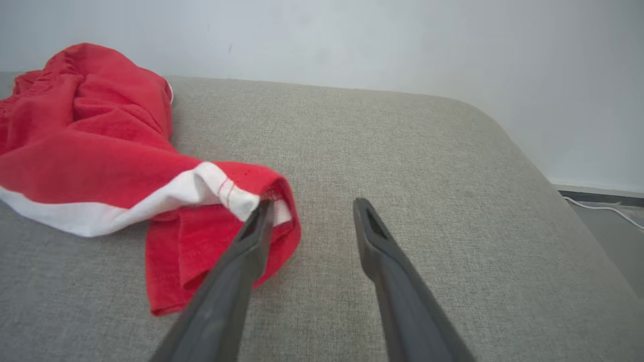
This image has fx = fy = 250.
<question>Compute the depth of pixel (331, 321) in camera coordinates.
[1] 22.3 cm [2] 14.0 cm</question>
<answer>2</answer>
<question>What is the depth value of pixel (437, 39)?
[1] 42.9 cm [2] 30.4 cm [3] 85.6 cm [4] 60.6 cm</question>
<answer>1</answer>
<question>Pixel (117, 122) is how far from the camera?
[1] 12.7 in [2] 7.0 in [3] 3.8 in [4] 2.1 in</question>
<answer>2</answer>
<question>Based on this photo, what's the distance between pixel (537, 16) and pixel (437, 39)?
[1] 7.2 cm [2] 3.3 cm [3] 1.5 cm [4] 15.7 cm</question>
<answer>4</answer>
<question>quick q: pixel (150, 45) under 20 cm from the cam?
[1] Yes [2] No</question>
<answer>2</answer>
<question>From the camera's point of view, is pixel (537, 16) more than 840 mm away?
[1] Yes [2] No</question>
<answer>2</answer>
